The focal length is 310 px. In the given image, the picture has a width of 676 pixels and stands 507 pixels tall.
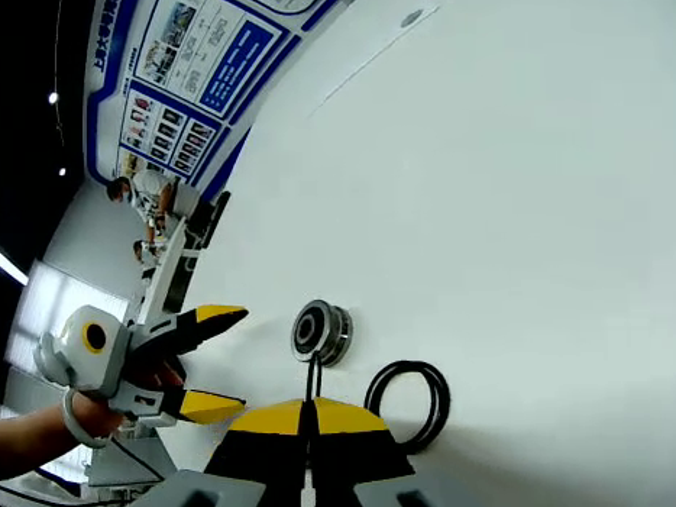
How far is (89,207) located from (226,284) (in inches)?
184.74

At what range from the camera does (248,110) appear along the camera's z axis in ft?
8.160

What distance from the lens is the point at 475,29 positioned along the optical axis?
20.2cm

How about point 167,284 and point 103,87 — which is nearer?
point 167,284

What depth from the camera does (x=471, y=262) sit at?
0.140 metres

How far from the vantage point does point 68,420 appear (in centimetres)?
17.6

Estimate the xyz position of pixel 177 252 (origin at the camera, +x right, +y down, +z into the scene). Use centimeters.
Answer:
(-112.5, -0.6, 194.6)

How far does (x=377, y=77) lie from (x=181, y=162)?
352.4 cm

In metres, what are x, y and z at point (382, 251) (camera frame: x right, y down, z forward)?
(0.029, -0.001, 0.196)

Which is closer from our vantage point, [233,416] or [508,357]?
[508,357]

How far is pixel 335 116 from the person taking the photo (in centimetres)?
37.0

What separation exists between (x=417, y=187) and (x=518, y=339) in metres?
0.119

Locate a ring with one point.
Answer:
(414,367)

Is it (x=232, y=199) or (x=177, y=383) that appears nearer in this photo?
(x=177, y=383)

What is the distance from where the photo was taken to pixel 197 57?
192.3cm

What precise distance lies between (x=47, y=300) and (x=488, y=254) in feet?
16.243

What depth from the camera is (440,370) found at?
128 millimetres

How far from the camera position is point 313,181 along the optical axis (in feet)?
1.102
